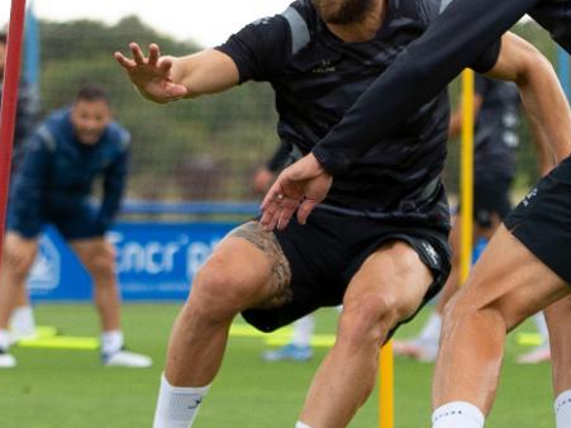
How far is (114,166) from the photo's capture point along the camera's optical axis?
1017 inches

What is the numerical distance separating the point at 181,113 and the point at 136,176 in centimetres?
116

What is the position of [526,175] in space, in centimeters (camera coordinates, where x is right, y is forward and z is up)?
(334, 5258, 54)

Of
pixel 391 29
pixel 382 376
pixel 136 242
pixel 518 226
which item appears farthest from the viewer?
pixel 136 242

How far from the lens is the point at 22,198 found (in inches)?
1007

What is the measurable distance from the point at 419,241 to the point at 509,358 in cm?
1492

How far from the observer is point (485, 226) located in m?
26.1

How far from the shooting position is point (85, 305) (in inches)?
1692

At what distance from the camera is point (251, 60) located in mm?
11137

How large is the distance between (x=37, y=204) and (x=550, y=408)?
7084mm

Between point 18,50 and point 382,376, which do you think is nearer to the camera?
point 18,50

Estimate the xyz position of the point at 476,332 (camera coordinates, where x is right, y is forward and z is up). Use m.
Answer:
(0.47, 9.36, -0.29)

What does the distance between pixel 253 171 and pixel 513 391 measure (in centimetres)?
2661

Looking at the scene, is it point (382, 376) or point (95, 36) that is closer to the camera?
point (382, 376)

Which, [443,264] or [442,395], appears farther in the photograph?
[443,264]

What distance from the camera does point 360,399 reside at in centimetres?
1062

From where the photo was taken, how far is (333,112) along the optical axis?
1124 cm

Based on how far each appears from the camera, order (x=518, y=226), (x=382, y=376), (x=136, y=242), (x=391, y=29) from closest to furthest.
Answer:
(x=518, y=226) → (x=391, y=29) → (x=382, y=376) → (x=136, y=242)

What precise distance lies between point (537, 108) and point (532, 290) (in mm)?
1730

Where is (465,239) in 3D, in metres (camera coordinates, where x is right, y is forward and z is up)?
(1.06, 22.26, -0.15)

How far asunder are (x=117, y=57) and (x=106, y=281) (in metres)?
15.1

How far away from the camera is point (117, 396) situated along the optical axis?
2053 cm

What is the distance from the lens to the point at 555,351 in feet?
36.0
